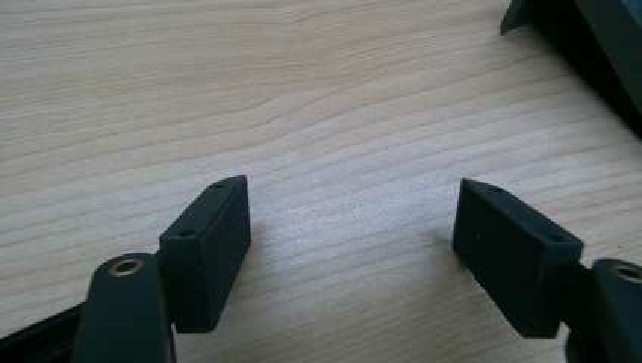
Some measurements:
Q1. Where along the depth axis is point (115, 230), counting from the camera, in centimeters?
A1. Relative to the camera, point (115, 230) sits at a depth of 11.3 centimetres.

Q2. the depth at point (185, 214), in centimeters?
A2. Point (185, 214) is at a depth of 7.3 centimetres.

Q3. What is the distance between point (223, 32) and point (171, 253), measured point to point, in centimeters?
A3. As the crow flies, point (223, 32) to point (171, 253) is 13.2 centimetres.

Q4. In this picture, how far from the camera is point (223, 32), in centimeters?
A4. In camera coordinates, point (223, 32) has a depth of 16.1 centimetres.

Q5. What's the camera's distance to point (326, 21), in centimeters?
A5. The camera sees point (326, 21) at a depth of 16.5 centimetres.

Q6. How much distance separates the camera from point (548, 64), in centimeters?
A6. Looking through the camera, point (548, 64) is about 15.3 centimetres away.

